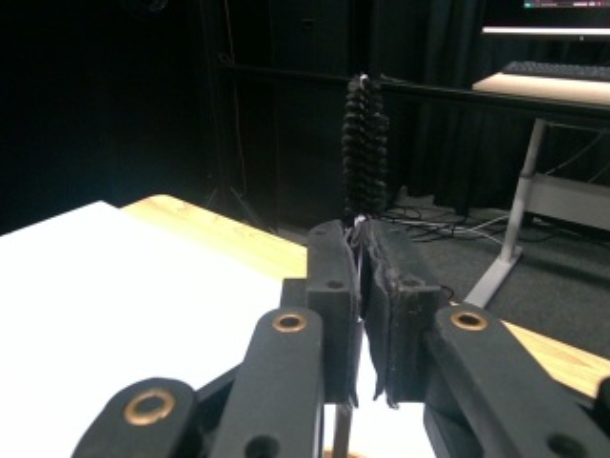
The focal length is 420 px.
Question: What depth would a depth sensor at the camera report for the spot at (x=195, y=182)?
Answer: Somewhere near 1.55 metres.

Question: If I'm looking through this camera, how far away is the spot at (x=431, y=260)?
Answer: I'd estimate 1.75 metres.

Question: If you measured from the camera, would the spot at (x=157, y=187) or the spot at (x=63, y=149) be closer?
Answer: Looks like the spot at (x=63, y=149).

